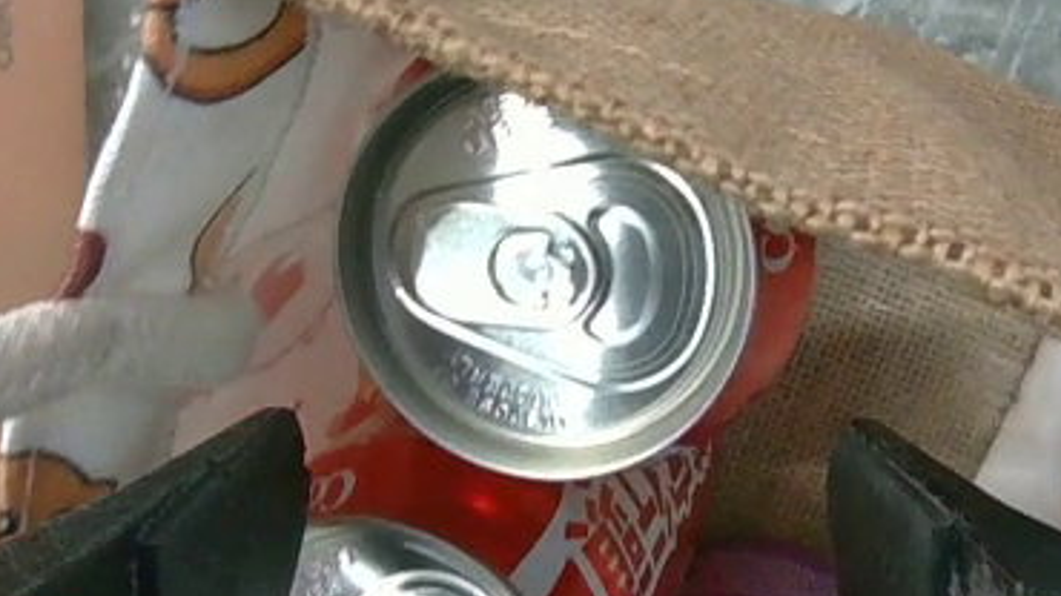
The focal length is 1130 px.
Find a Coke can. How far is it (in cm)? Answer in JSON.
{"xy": [560, 305], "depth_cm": 13.8}
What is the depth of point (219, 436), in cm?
13.5
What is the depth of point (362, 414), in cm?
16.4
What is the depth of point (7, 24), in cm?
24.8
